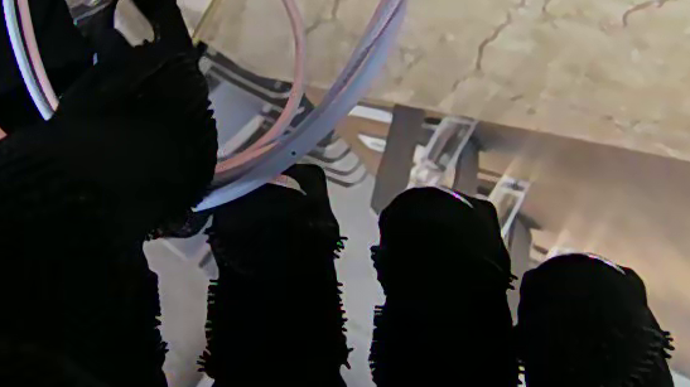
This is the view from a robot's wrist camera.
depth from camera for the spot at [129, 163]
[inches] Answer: Maybe 3.0 inches.
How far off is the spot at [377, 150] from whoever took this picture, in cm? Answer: Its depth is about 79.2 centimeters.
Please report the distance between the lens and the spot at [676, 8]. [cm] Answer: 31.2 centimeters.
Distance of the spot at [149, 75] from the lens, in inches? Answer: Its depth is about 3.5 inches.
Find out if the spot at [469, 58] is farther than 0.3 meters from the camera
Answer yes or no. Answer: Yes.
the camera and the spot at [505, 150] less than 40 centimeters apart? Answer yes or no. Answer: No.
